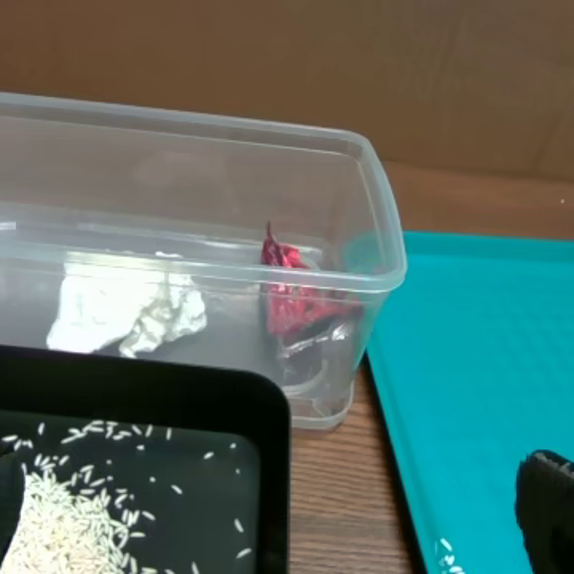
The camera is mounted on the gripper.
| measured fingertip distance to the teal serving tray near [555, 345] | 343 mm |
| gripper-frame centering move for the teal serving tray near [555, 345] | right 204 mm / down 128 mm |
